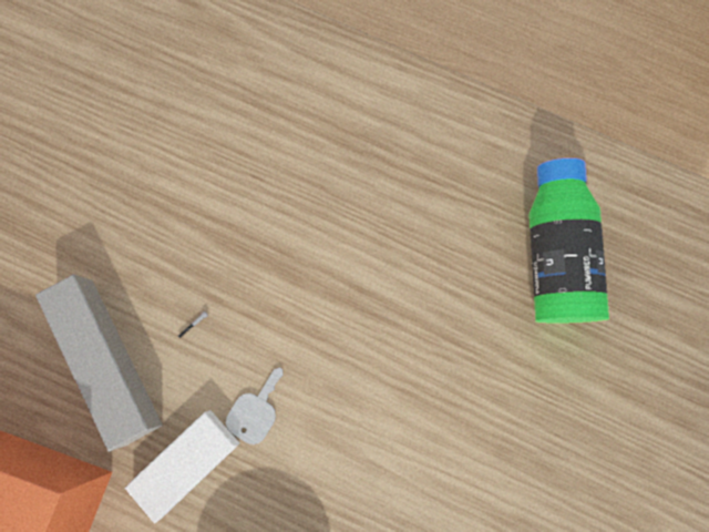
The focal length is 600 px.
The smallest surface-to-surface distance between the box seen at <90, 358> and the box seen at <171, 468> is 0.014 meters.
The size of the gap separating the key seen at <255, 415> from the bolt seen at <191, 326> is 0.055 meters.
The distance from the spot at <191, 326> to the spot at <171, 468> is 0.089 meters.
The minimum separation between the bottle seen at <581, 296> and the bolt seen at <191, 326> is 0.212 meters.
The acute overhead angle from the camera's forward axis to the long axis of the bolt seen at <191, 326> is 50°.
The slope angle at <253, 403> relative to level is 0°.
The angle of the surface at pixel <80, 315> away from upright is 90°.
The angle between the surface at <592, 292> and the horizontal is 16°.
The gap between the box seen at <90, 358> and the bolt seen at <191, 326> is 0.034 meters.
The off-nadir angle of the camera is 10°.
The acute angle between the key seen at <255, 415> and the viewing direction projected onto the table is 33°.
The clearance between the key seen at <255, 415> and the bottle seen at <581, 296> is 0.165 meters.
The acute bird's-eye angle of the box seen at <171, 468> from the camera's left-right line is 44°.
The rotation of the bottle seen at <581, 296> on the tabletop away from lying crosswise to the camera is 90°.
